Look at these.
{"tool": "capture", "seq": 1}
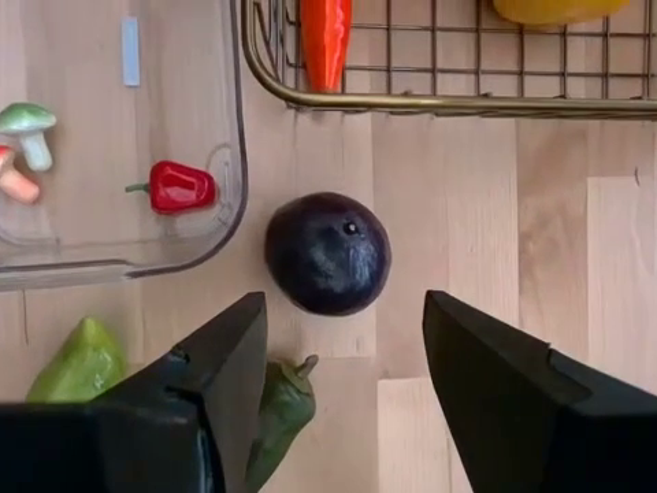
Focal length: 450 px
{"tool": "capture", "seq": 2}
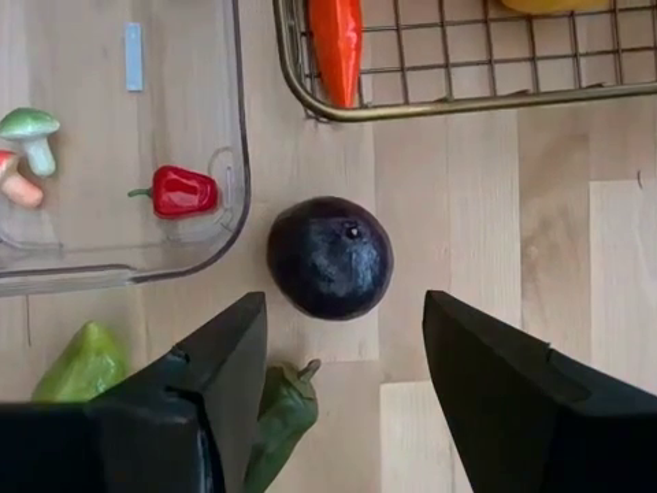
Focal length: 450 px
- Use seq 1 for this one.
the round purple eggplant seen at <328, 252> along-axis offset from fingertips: 10.9 cm
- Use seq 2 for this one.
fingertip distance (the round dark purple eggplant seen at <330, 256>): 11.2 cm
